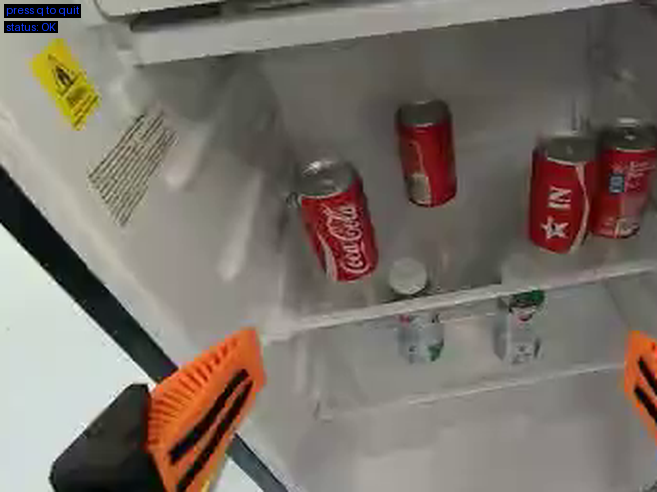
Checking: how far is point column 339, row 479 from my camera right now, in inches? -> 23.4
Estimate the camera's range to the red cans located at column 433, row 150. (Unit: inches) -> 17.5
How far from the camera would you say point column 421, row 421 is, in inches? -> 27.0
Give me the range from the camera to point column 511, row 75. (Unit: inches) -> 20.7
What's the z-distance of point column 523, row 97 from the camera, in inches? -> 21.3
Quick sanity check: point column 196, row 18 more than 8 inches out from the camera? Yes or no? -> Yes
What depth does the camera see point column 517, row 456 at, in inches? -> 24.5
